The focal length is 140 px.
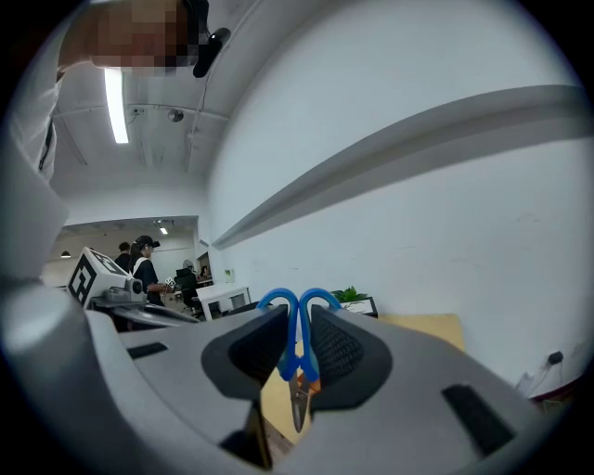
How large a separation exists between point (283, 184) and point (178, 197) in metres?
2.915

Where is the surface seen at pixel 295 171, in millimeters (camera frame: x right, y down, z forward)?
(-20, -358, 724)

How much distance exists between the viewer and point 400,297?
1.759 feet

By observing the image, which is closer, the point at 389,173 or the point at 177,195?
the point at 389,173

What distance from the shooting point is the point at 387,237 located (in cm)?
57.3

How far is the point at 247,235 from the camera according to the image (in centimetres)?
159.5

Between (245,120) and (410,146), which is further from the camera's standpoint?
(245,120)

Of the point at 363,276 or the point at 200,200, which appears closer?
the point at 363,276

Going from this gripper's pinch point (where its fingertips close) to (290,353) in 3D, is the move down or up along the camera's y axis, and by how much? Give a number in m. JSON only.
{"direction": "down", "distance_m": 0.044}

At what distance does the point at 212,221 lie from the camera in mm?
2358

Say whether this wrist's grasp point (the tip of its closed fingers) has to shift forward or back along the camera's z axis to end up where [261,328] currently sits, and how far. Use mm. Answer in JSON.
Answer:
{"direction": "back", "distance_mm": 34}

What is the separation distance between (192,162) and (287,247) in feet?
9.719

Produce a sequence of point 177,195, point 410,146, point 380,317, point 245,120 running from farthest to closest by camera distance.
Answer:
1. point 177,195
2. point 245,120
3. point 380,317
4. point 410,146

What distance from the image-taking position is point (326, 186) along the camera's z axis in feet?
2.561

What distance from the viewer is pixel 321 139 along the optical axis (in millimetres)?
589

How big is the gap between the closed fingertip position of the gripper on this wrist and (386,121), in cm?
64.0

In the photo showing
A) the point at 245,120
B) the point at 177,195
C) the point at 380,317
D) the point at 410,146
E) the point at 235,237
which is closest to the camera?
the point at 410,146

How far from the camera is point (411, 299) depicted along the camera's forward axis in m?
0.499

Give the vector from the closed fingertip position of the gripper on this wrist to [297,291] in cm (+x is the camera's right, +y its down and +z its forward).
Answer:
(-0.7, 37.5, 93.6)

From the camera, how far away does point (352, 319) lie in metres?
0.078

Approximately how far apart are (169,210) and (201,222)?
2.366 feet

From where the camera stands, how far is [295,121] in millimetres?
698

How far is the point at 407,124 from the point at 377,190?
308 millimetres

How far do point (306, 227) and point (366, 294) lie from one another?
53.4 centimetres

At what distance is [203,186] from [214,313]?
2.820m

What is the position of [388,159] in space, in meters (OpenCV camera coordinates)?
(0.407, -0.355, 0.530)

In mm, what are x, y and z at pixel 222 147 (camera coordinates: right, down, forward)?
(-1186, -1382, 1787)
